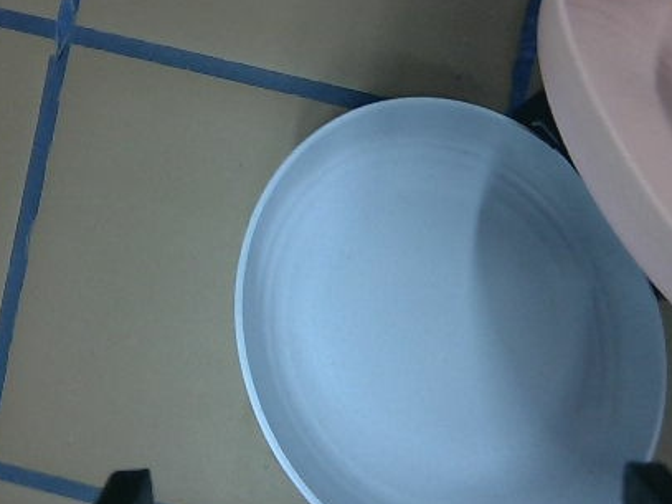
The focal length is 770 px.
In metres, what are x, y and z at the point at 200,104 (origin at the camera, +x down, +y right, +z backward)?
(-0.078, -0.072, -0.401)

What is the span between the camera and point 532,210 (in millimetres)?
374

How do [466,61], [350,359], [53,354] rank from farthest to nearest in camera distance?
1. [53,354]
2. [466,61]
3. [350,359]

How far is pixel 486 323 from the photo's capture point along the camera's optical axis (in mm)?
367

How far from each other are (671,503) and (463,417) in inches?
9.13

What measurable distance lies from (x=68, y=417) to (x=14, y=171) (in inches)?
5.40

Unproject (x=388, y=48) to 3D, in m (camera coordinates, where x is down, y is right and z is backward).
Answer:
(-0.106, 0.027, -0.394)

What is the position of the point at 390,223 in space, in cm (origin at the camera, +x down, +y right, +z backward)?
(-1.3, 2.6, -35.9)

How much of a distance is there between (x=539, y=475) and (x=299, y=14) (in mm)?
253

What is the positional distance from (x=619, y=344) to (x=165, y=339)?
0.230m

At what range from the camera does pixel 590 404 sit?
0.360 metres

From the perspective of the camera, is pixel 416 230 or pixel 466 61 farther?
pixel 466 61

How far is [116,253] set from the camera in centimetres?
41.1

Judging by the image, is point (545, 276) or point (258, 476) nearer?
point (545, 276)

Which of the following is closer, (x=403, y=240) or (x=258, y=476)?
(x=403, y=240)

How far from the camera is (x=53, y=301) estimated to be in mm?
415

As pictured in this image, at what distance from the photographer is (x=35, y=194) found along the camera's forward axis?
1.344 feet

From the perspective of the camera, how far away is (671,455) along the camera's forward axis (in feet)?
1.345

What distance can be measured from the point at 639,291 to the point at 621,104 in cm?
8.8

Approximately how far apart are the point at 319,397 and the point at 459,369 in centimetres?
6.7

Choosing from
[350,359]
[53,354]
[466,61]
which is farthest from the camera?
[53,354]

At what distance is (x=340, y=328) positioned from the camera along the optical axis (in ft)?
1.171

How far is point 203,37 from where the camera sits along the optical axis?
0.397 metres
